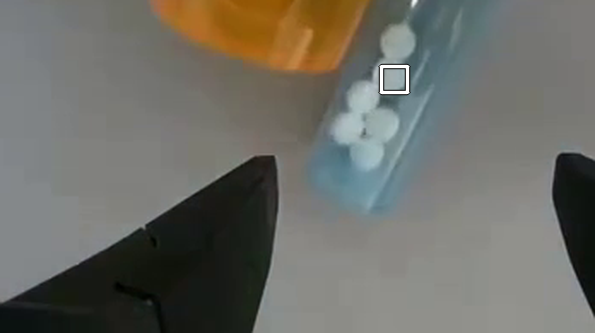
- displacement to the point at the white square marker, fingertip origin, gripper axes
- 0.007 meters left, 0.013 meters up, 0.025 meters forward
